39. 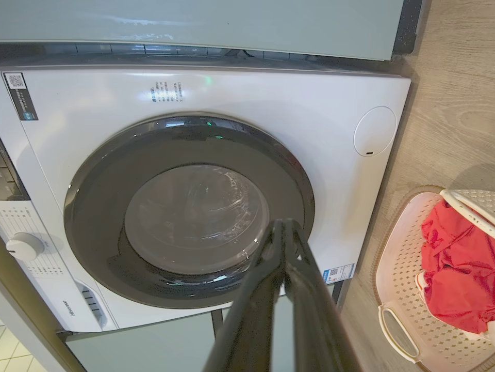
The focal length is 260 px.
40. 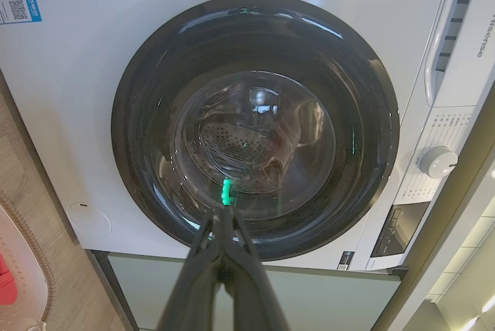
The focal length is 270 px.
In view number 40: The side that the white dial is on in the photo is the right.
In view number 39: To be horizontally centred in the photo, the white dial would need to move right.
